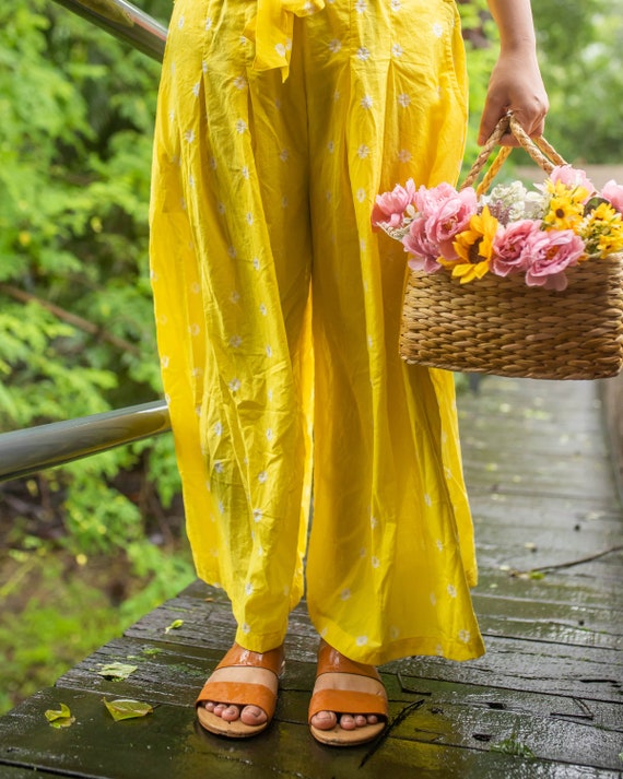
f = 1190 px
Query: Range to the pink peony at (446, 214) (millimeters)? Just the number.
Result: 1425
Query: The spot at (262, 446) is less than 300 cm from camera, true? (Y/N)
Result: Y.
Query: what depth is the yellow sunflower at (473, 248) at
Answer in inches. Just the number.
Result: 56.6
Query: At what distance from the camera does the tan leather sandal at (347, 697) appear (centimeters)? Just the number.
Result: 160.1
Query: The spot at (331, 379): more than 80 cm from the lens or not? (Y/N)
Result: Y.
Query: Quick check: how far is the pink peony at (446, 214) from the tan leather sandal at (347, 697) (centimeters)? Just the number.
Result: 65.8
